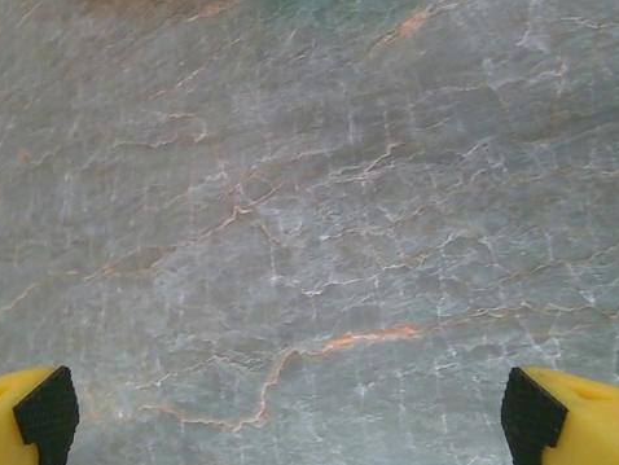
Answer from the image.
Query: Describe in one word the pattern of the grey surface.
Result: Veined
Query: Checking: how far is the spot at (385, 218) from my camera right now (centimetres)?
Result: 26.9 cm.
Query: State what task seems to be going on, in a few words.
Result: None clear; open gripper over bare surface
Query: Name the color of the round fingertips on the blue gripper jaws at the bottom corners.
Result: The jaws are yellow and black, not blue.
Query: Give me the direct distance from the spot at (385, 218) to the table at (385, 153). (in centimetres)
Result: 3.6 cm.
